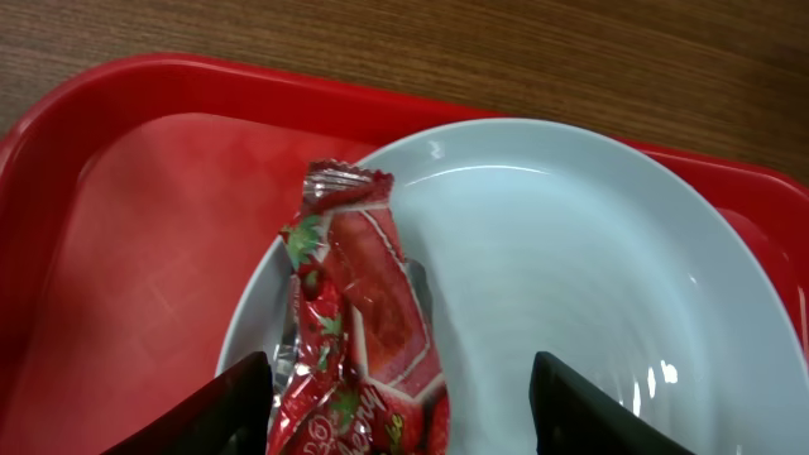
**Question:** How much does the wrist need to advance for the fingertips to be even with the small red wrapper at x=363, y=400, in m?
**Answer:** ~0.013 metres

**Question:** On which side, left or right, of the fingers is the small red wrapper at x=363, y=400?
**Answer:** Left

